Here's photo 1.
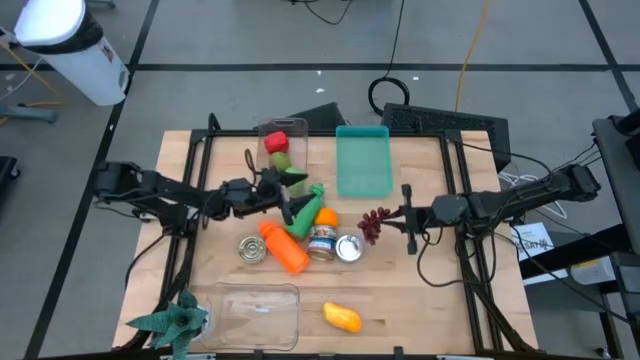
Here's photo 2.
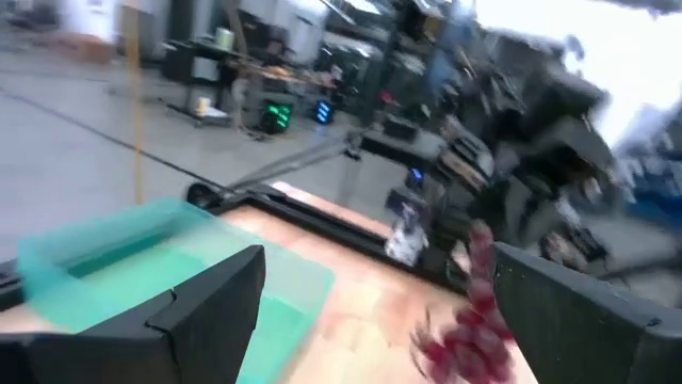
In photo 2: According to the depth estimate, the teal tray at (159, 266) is 433 mm from the camera.
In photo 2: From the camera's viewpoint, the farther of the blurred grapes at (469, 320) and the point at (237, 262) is the blurred grapes at (469, 320).
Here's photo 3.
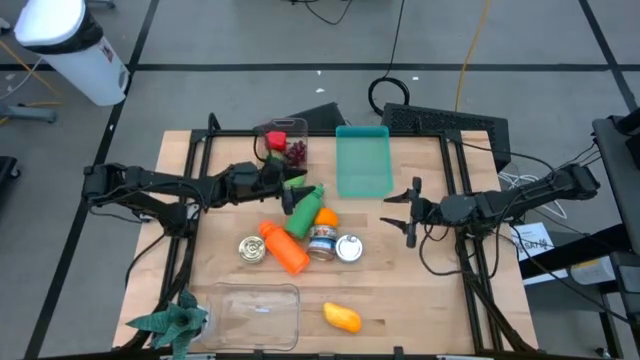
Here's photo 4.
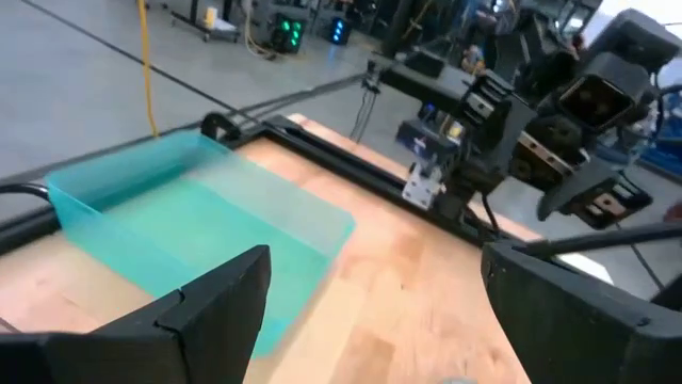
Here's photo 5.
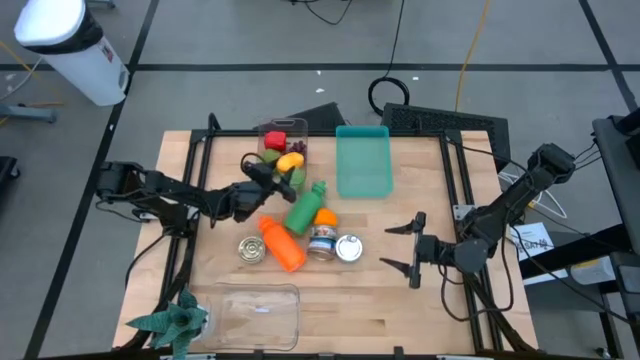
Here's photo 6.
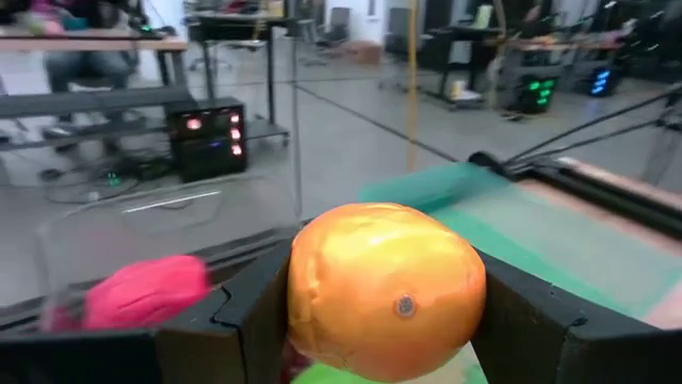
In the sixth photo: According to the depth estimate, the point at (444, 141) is 3371 mm from the camera.
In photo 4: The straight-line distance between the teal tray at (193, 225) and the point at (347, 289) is 199 mm.
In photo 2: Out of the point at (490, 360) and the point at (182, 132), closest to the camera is the point at (490, 360).
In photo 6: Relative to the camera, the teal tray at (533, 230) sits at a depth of 415 mm.
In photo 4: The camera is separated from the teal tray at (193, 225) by 410 mm.
